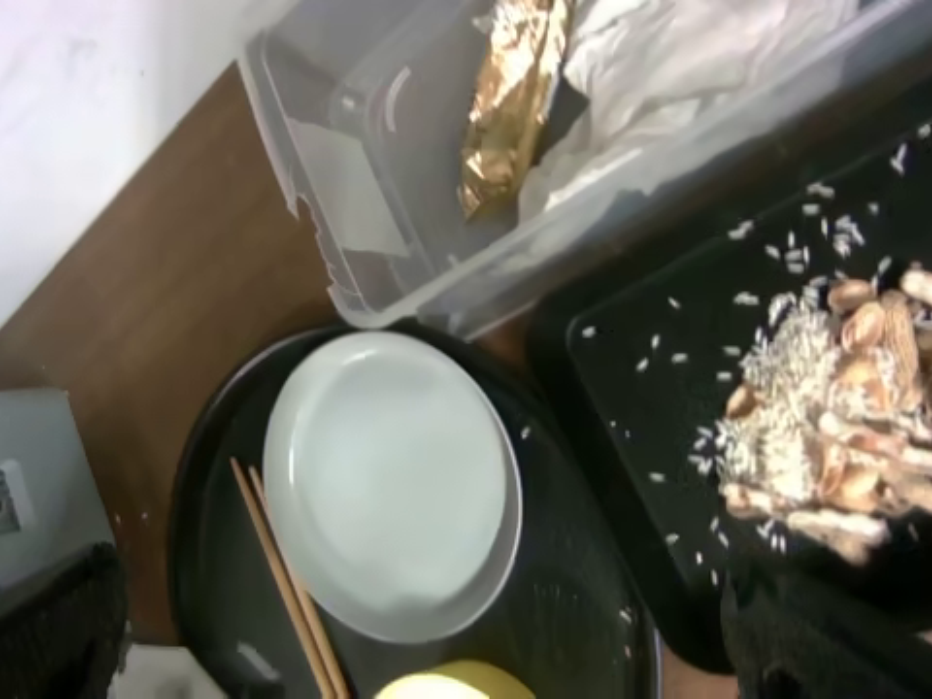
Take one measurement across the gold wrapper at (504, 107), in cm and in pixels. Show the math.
Actual size ≈ 4.0 cm
Edge pixels: (472, 101), (547, 116)
Size in pixels = √((547 − 472)² + (116 − 101)²) = 76 px
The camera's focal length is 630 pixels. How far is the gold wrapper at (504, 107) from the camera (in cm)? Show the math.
Distance = focal length × actual size / size in pixels = 630 × 4.0 / 76 = 33.2 cm
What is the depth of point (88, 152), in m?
0.494
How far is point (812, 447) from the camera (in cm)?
27.8
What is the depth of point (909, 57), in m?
0.264
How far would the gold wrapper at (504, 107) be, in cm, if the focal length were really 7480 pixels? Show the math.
Distance = focal length × actual size / size in pixels = 7480 × 4.0 / 76 = 393.7 cm
